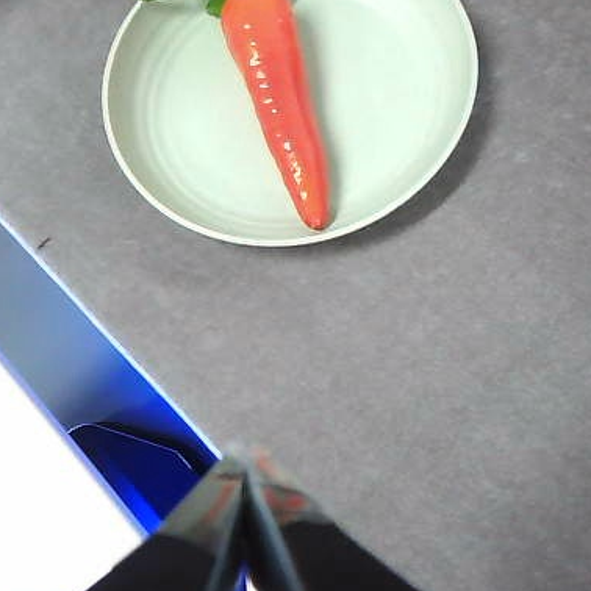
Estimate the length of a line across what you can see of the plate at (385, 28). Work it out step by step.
True size ≈ 19.5 cm
Edge pixels: (115, 155), (475, 51)
Apparent size = √((475 - 115)² + (155 - 51)²) = 375 px
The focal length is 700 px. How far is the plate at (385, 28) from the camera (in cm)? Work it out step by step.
Depth = focal length · true size / apparent size = 700 · 19.5 / 375 = 36.4 cm
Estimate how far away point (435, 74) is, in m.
0.38
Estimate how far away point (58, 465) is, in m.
0.35
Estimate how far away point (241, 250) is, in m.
0.38
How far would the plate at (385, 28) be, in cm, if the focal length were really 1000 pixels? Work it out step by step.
Depth = focal length · true size / apparent size = 1000 · 19.5 / 375 = 52.0 cm
